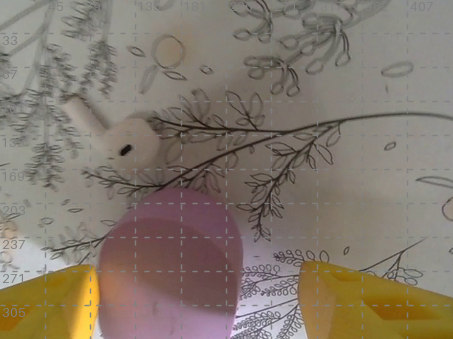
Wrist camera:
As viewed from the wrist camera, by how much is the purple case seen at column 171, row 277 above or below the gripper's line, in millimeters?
7 millimetres up
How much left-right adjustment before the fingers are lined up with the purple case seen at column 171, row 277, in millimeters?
7 millimetres to the left
